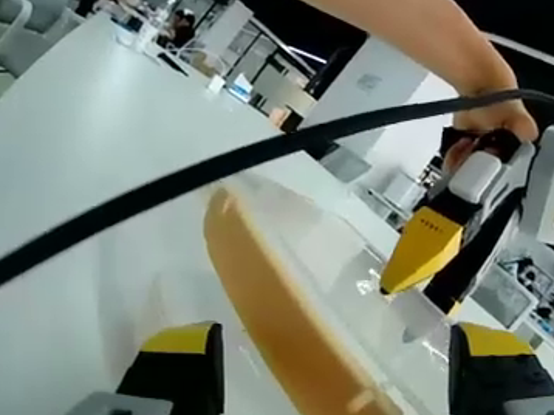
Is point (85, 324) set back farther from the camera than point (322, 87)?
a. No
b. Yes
a
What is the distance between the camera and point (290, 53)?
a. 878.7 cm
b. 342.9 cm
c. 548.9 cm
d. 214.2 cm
c
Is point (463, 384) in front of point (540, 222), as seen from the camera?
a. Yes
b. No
a
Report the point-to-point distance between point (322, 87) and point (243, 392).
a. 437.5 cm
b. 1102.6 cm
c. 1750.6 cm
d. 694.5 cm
a
